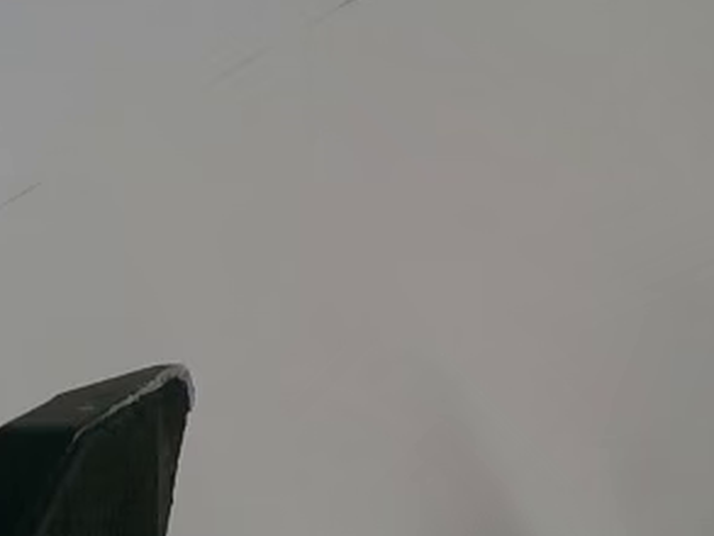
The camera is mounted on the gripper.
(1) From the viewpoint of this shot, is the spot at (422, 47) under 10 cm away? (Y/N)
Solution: N
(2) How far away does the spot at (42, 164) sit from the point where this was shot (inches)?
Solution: 13.2 in
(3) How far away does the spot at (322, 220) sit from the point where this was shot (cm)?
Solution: 27.4 cm
